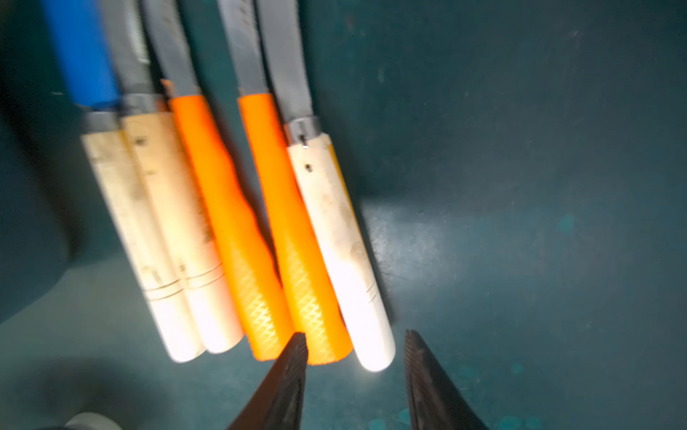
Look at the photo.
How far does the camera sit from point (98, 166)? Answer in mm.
116 millimetres
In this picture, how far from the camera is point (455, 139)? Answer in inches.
4.8 inches
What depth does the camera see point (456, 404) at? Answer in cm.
6.3 centimetres
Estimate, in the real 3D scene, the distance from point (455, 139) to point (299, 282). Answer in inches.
4.2 inches
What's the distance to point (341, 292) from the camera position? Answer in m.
0.129 metres
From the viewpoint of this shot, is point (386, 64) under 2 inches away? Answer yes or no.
no
